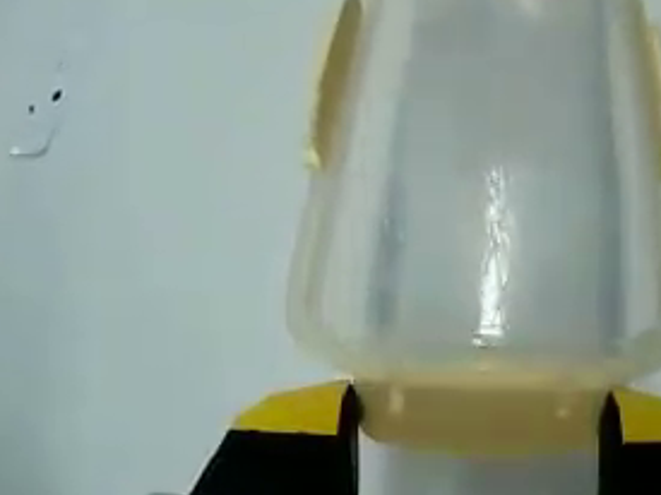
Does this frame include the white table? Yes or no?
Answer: yes
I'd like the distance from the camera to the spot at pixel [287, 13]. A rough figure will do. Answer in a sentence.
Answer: The depth is 32 centimetres.
